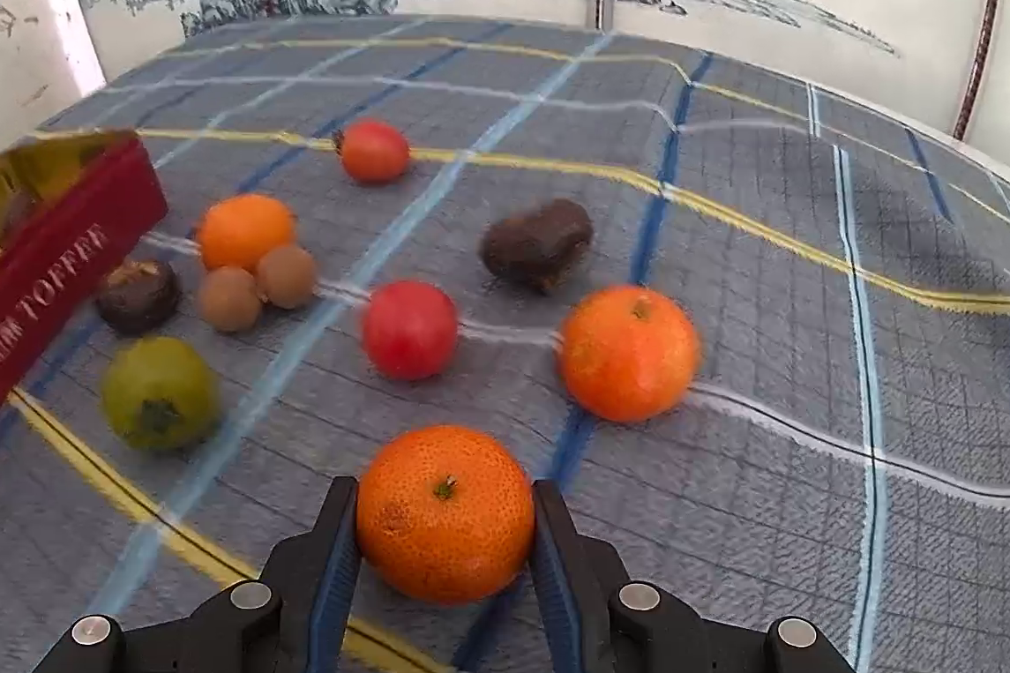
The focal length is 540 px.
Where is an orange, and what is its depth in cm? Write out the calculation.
Location: (446, 499)
Endpoints: (357, 514), (533, 514)
Apparent span = 533 - 357 = 176 px
Actual span: about 3.6 cm
Depth = focal length * actual span / apparent span = 540 * 3.6 / 176 = 11.0 cm
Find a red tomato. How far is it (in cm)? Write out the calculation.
Location: (412, 320)
Endpoints: (410, 280), (410, 379)
Apparent span = 379 - 280 = 99 px
Actual span: about 3.1 cm
Depth = focal length * actual span / apparent span = 540 * 3.1 / 99 = 16.9 cm
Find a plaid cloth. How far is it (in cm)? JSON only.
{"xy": [872, 292], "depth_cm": 18.8}
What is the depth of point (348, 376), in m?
0.178
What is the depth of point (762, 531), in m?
0.128
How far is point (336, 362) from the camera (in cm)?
18.3
